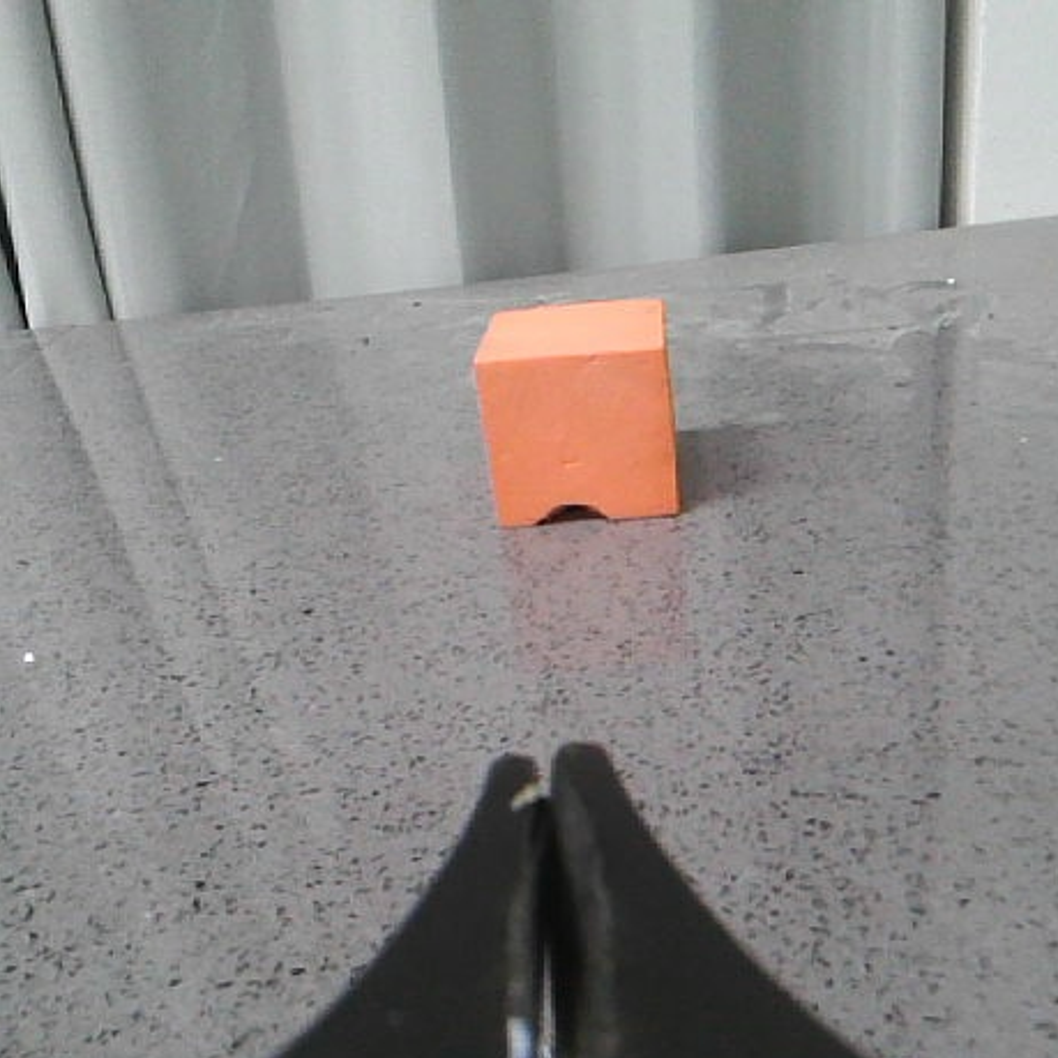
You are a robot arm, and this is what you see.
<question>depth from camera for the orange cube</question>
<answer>35.5cm</answer>
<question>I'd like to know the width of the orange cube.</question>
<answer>6.1cm</answer>
